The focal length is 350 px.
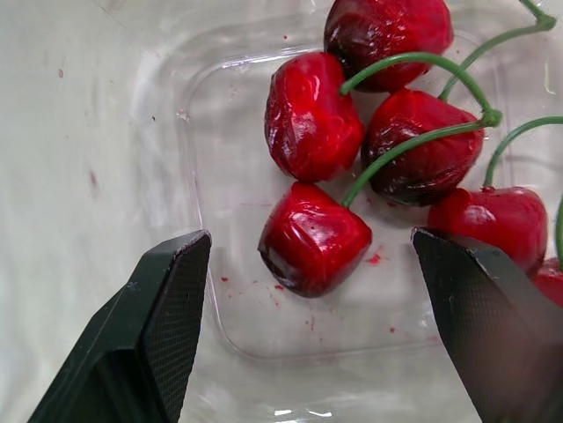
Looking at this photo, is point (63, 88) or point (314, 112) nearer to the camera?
point (314, 112)

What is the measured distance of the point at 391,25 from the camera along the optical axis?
84 mm

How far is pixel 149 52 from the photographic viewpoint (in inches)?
4.22

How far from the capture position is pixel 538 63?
0.101 m

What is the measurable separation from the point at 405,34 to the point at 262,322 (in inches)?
3.60

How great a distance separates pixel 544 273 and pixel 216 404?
10.6 cm

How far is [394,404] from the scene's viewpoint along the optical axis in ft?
0.365

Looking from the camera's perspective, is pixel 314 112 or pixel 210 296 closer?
pixel 314 112

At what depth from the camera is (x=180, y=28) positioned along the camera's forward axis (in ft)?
0.350

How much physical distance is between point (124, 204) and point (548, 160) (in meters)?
0.132

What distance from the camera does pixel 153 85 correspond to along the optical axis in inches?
4.26

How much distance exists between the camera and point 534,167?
0.104m

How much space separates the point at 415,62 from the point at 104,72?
0.303ft

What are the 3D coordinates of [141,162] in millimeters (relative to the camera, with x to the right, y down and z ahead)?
(-45, -16, 110)

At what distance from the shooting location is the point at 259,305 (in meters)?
0.111

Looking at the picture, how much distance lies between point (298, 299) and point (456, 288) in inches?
1.88

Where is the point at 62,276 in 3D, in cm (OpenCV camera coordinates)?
(-7.3, 2.1, 11.4)

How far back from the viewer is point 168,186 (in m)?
0.110

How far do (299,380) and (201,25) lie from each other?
4.59 inches

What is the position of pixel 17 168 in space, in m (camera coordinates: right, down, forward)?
(-0.087, -0.014, 0.112)

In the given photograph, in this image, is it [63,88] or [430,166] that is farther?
[63,88]
